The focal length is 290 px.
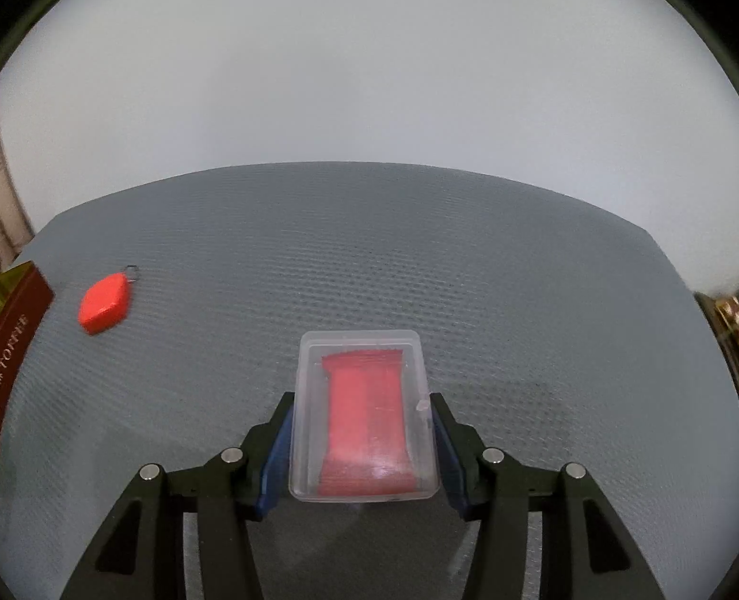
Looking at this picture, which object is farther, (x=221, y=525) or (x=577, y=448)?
(x=577, y=448)

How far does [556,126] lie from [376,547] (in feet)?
1.594

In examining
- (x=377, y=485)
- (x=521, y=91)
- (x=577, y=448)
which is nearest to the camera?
(x=377, y=485)

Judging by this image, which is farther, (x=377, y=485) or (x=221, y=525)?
(x=377, y=485)

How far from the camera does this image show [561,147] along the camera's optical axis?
32.1 cm

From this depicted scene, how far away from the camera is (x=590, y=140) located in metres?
0.297

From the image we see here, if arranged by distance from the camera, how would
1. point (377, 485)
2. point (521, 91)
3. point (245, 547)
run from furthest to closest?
point (521, 91) → point (377, 485) → point (245, 547)

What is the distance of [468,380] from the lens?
6.38 inches

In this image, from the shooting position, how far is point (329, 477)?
8.9cm

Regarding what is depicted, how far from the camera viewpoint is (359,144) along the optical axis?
0.366 meters

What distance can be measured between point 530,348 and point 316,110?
367mm

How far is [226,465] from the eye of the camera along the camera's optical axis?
6.7cm

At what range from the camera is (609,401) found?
15.0 centimetres

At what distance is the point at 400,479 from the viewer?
0.292ft

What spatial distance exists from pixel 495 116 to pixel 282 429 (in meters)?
0.414

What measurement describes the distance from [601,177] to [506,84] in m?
0.216

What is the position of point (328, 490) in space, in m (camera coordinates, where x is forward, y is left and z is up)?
(0.086, 0.014, -0.066)

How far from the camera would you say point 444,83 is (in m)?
0.290

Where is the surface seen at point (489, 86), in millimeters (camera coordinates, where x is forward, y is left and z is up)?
(281, -153, 277)

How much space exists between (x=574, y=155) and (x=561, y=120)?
62 mm

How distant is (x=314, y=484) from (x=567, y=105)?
1.574ft

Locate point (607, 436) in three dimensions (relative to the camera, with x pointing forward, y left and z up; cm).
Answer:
(13.3, -16.0, -8.8)
